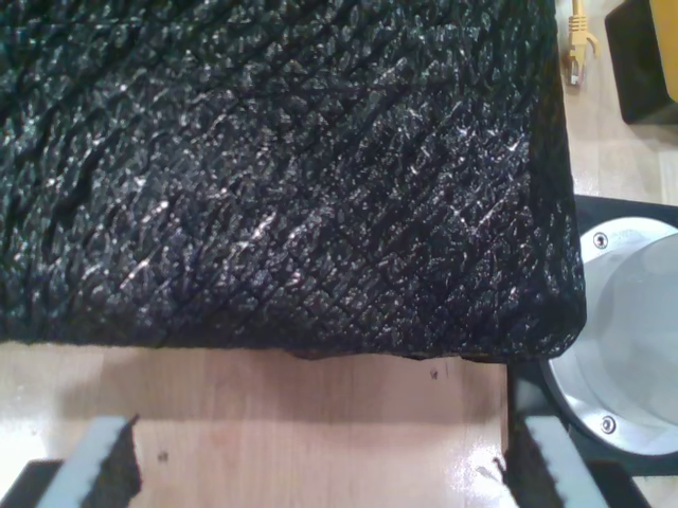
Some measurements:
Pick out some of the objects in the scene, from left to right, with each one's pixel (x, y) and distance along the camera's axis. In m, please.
black quilted bag: [307, 177], 0.211 m
yellow ethernet cable: [580, 37], 0.347 m
black and yellow box: [642, 35], 0.350 m

